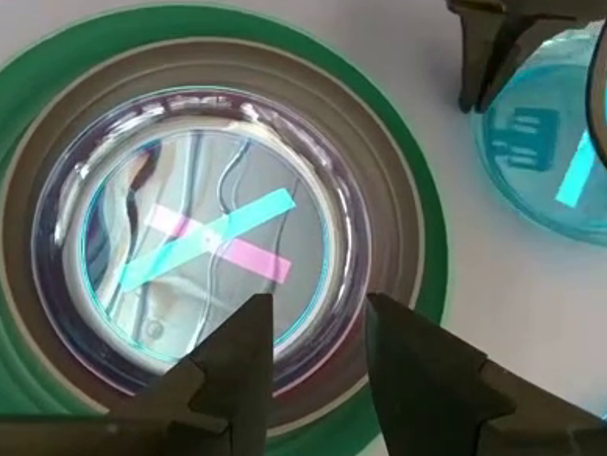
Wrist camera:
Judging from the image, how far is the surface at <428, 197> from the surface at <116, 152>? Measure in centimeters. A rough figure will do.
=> Straight-line distance, the surface at <428, 197> to the surface at <116, 152>: 16 centimeters.
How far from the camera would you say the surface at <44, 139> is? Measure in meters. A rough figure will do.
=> In camera coordinates, the surface at <44, 139> has a depth of 0.23 meters.
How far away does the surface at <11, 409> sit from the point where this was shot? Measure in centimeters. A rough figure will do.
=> In this image, the depth of the surface at <11, 409> is roughly 20 centimeters.
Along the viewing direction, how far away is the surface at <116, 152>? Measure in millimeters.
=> Looking through the camera, the surface at <116, 152> is about 239 millimeters away.
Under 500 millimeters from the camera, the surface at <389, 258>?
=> yes
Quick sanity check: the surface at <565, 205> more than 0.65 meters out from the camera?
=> no
